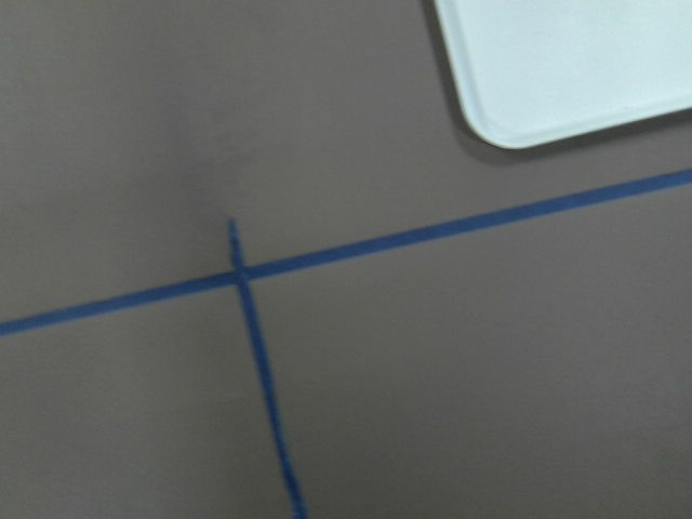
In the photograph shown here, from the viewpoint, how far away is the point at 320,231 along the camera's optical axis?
34.9cm

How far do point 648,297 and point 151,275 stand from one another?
342 millimetres

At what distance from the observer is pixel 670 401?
1.119ft

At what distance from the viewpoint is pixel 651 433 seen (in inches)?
13.46

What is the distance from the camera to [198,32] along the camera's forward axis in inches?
13.79

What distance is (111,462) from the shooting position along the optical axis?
35.9cm

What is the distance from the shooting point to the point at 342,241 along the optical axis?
0.349 meters

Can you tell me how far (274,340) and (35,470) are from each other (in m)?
0.200

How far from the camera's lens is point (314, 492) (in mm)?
352

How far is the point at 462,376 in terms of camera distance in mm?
347

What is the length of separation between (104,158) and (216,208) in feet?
0.289

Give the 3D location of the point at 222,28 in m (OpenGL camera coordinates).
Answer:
(-0.087, 0.163, -0.350)

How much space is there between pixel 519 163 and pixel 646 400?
18.3 cm

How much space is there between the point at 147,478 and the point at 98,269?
0.501 feet

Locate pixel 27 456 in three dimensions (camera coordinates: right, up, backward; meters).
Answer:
(-0.231, -0.141, -0.362)

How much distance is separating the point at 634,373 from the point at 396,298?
169mm

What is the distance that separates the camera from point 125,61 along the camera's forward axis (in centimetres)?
35.3

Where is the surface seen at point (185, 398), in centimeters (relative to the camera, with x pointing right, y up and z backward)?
(-11.4, -9.6, -35.5)
